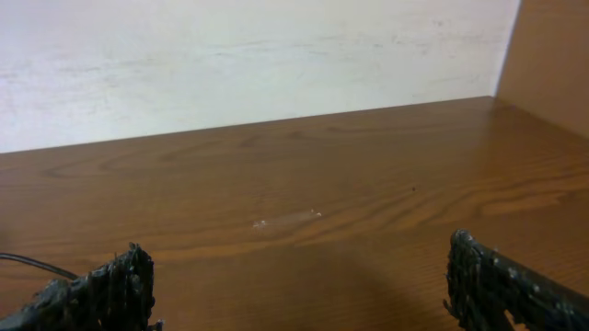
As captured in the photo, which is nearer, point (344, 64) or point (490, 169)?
point (490, 169)

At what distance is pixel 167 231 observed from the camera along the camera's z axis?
353 mm

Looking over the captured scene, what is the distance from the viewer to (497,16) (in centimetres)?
57.5

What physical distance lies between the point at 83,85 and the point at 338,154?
46.5 cm

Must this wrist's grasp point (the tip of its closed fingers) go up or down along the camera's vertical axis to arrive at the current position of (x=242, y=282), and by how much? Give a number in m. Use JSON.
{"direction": "down", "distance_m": 0.079}

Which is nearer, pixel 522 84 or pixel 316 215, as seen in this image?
pixel 316 215

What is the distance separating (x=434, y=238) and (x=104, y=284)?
31.5cm

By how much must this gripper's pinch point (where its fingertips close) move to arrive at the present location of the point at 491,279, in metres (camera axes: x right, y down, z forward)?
(0.049, -0.007, -0.023)

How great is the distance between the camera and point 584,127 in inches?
18.85

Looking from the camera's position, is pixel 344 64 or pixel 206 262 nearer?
pixel 206 262

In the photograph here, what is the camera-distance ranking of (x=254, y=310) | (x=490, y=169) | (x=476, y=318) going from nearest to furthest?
1. (x=476, y=318)
2. (x=254, y=310)
3. (x=490, y=169)

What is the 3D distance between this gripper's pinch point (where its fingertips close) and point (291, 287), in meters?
0.199

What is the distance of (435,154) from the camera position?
46.1cm

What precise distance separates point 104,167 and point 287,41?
384 mm

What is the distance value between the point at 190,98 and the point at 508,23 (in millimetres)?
642

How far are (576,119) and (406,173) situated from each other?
0.329 meters

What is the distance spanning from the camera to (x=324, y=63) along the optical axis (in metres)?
0.572

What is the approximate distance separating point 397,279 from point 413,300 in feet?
0.077

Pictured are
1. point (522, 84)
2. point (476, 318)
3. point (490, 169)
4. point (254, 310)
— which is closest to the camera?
point (476, 318)

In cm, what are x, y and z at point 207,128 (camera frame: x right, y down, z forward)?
(-17.0, -7.2, 60.1)

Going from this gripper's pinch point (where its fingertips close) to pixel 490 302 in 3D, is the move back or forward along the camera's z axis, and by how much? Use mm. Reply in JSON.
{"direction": "back", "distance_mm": 26}

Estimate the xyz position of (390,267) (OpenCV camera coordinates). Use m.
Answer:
(0.096, 0.100, 0.288)

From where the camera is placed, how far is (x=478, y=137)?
1.636 ft

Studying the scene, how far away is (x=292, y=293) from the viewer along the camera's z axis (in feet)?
0.890

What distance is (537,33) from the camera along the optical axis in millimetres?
543

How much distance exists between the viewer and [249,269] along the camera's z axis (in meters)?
0.297

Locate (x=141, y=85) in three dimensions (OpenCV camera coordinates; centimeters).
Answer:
(-27.4, -14.4, 54.1)
